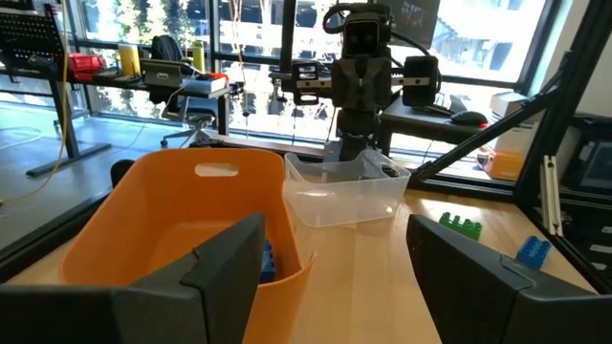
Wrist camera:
The depth of pixel <488, 96> is 3.16 m.
The depth of pixel <379, 286> is 0.40 m.
The depth of pixel <145, 47> is 2.60 m.
The depth of pixel <220, 294> is 0.07 m.
The depth of pixel <162, 109> is 2.81 m.
The depth of pixel <280, 256> is 0.40 m.
The z-distance from the camera to pixel <416, 118> is 1.03 m.
Straight-line distance, pixel <280, 256> to pixel <145, 47>: 2.84 m.
